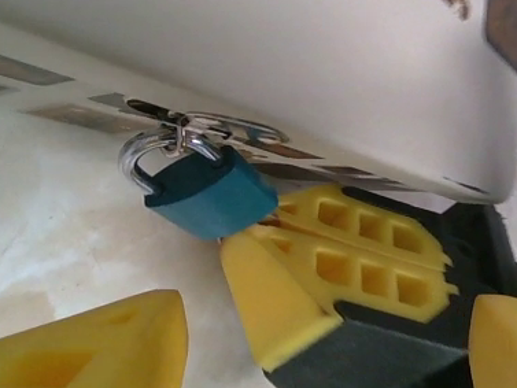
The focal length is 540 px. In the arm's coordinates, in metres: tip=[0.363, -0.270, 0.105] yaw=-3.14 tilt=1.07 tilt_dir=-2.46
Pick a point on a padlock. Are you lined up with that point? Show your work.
Padlock: pixel (210, 194)
Where the gripper would land if it went straight down: (61, 272)
Error right in the picture ≈ 0.007 m
Error up in the picture ≈ 0.022 m
Picture right, in the arm's axes = (cos(yaw), sin(yaw)) = (cos(-3.14), sin(-3.14)) = (-1.000, -0.002)
Picture up, in the arm's axes = (-sin(yaw), cos(yaw)) = (0.002, -1.000)
Move = error right × picture right + error up × picture up = 0.007 × (-1.000, -0.002) + 0.022 × (0.002, -1.000) = (-0.007, -0.022) m
New position = tip + move = (0.363, -0.270) + (-0.007, -0.022) = (0.356, -0.292) m
Length of the move = √((-0.007)² + (-0.022)²) = 0.023 m
Lined up (within 0.02 m)? 0.023 ≥ 0.02, so no
